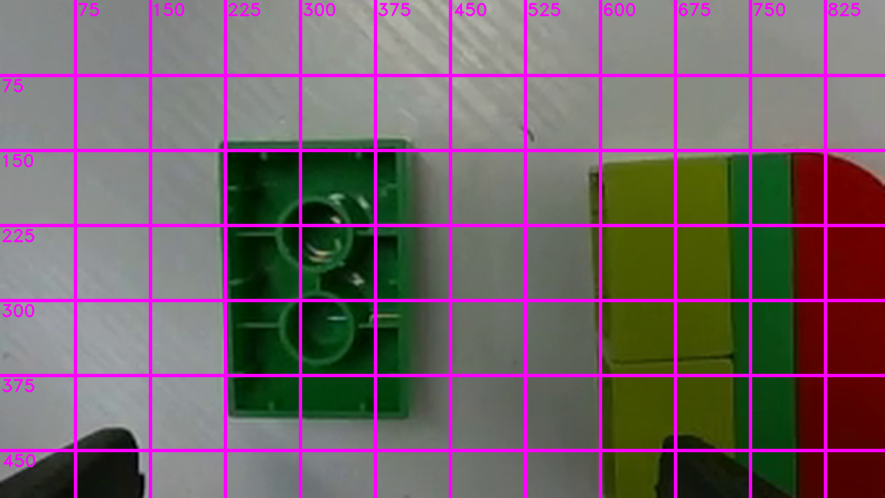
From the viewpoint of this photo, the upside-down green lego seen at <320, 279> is 17.6 centimeters away.
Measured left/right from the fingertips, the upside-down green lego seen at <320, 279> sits 1.4 centimeters to the left.
